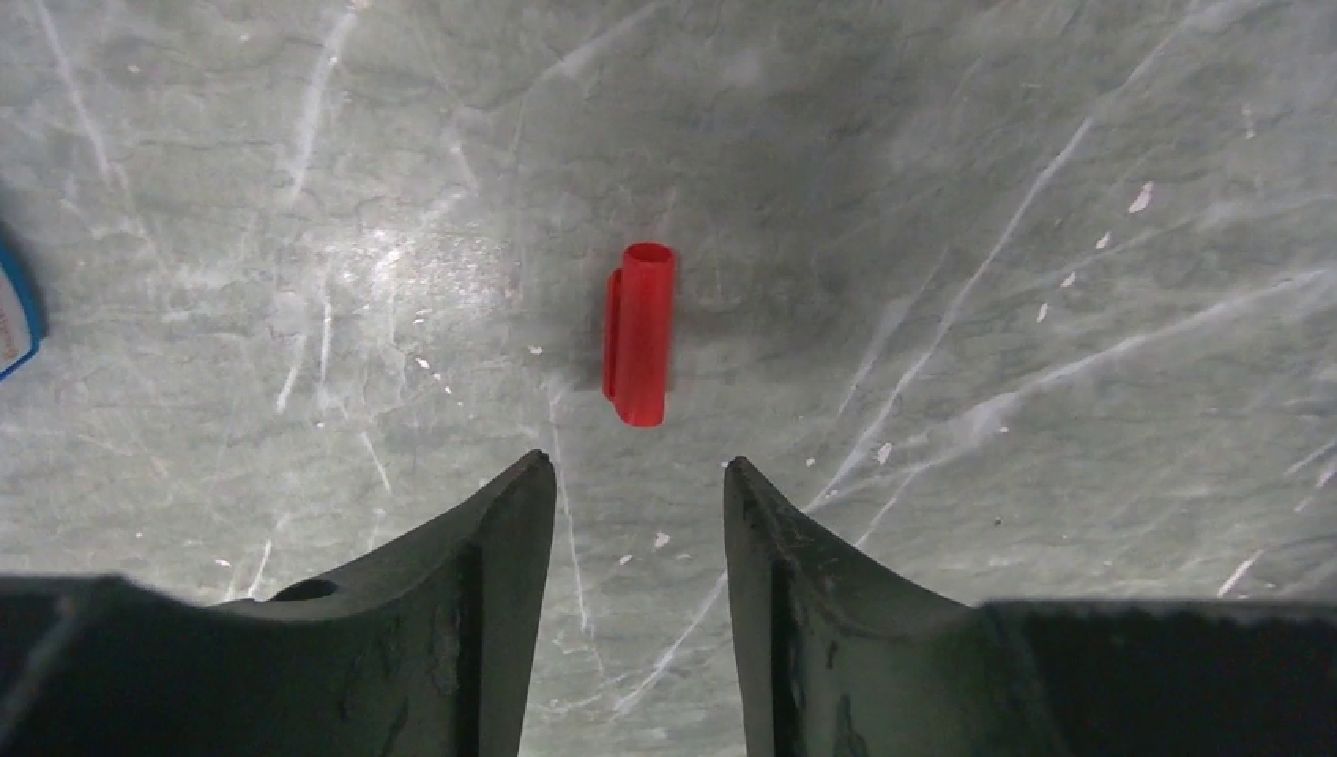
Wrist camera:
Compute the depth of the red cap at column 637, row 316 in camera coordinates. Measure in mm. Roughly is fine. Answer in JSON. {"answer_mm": 145}
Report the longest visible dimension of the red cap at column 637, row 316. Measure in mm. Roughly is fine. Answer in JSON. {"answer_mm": 42}
